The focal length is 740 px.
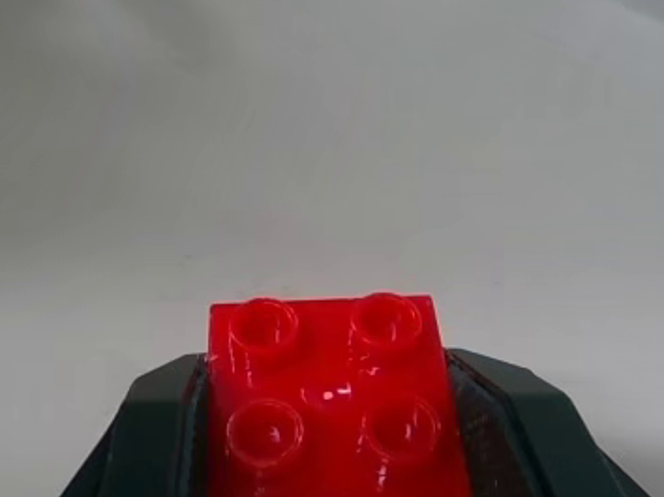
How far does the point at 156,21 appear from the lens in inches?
7.33

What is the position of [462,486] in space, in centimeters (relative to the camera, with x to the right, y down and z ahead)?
(1.4, 2.6, 8.0)

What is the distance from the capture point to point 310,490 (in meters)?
0.078

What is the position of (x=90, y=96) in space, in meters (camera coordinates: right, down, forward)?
(-0.056, -0.035, 0.170)

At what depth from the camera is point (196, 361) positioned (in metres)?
0.087

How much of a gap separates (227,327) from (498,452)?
34mm

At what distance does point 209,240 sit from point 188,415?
0.255ft

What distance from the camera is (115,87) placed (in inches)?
6.77

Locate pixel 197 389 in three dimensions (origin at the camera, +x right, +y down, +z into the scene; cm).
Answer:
(-1.5, 1.6, 8.0)

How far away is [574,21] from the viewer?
0.199 meters

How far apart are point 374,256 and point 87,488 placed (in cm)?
9.3

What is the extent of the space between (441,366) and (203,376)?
0.028 meters

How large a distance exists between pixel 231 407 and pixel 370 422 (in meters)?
0.016

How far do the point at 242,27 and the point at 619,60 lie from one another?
93 mm

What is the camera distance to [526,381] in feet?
0.266

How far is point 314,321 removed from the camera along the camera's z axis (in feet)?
0.298

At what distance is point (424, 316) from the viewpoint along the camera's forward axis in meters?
0.092

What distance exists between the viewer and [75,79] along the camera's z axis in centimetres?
17.2
